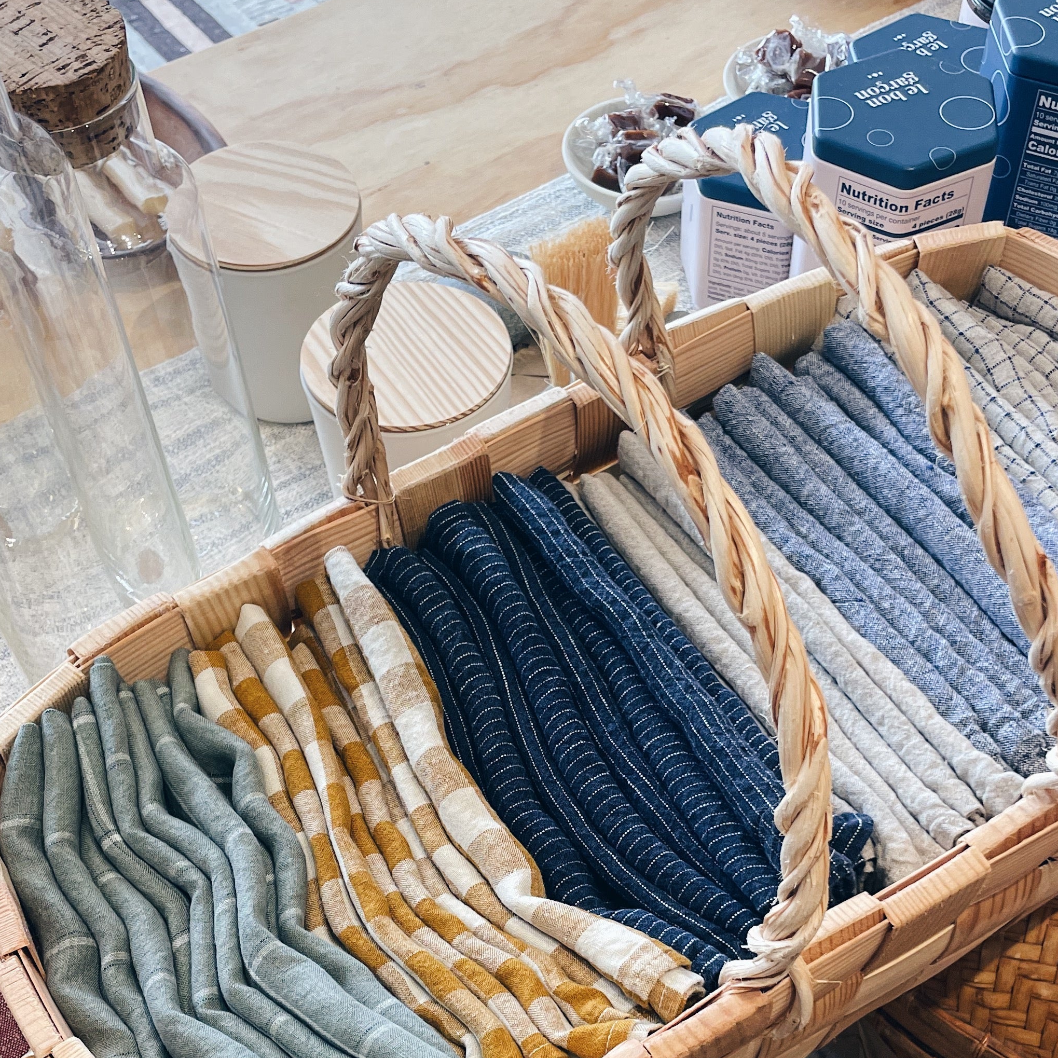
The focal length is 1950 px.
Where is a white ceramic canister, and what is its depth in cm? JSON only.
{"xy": [275, 254], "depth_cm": 101.2}
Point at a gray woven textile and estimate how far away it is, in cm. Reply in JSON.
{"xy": [213, 951], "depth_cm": 77.8}
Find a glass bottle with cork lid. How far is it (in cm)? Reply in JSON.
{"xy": [139, 252], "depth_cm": 96.1}
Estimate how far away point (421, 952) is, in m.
0.783
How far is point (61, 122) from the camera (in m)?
0.853
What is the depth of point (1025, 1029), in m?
0.922
